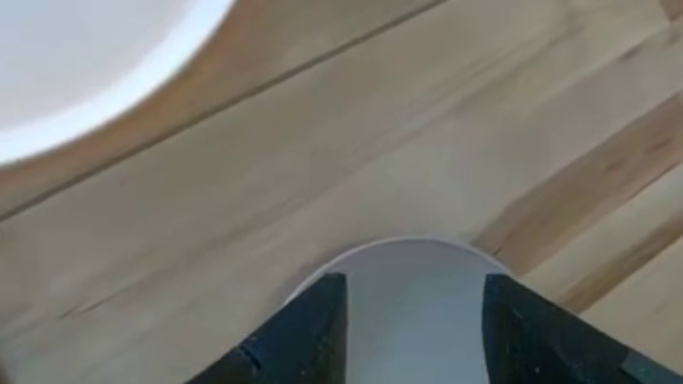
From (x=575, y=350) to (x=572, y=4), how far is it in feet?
1.200

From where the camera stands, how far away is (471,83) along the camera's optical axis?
0.362 metres

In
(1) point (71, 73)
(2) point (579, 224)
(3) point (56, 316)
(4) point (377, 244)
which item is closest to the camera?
(1) point (71, 73)

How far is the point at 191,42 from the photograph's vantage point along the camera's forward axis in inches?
6.33

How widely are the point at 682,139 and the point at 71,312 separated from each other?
0.403m

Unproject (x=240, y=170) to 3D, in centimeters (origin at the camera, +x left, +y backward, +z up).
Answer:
(5.5, -32.5, 1.2)

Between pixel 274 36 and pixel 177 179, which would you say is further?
pixel 177 179

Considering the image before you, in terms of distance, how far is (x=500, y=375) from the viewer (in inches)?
3.62

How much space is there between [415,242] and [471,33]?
0.136m

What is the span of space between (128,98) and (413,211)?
0.217m

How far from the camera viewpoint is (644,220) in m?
0.388

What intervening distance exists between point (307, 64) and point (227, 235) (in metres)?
0.156

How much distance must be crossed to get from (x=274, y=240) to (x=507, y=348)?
0.808 feet

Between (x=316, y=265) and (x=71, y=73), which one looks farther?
(x=316, y=265)

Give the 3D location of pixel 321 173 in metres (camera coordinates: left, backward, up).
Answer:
(0.011, -0.336, 0.010)

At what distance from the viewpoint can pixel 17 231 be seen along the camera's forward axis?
29.6 centimetres

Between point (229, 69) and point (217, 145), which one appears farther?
point (217, 145)

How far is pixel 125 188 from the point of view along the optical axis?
31.0 cm

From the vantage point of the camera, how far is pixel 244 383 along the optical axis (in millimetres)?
65

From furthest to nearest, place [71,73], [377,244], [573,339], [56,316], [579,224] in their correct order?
[579,224] → [377,244] → [56,316] → [71,73] → [573,339]

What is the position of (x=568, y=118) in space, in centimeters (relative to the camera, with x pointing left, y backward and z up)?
(-15.0, -37.8, 4.9)

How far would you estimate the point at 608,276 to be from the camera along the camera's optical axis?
0.379 metres

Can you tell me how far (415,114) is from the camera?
0.351m
